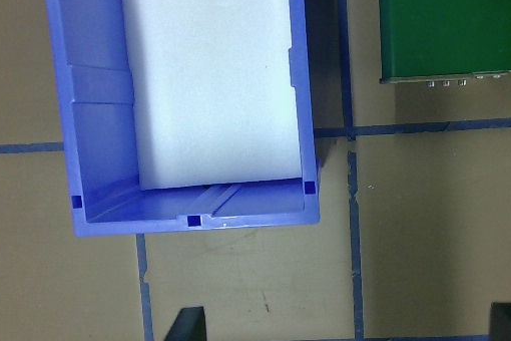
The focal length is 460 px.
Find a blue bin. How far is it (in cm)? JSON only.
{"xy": [110, 206], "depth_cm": 41.6}
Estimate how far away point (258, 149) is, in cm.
47.2
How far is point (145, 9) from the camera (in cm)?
46.3
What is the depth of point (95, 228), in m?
0.379
